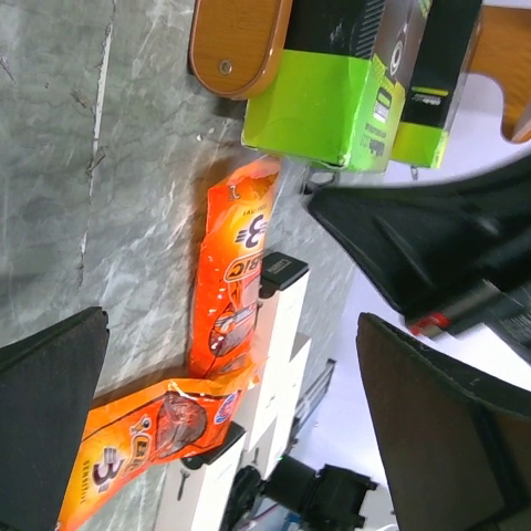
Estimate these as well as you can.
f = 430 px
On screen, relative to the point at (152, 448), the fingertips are higher.
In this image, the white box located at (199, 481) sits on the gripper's left.
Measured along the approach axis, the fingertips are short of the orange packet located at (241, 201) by 10 cm.
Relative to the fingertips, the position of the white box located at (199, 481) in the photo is lower.
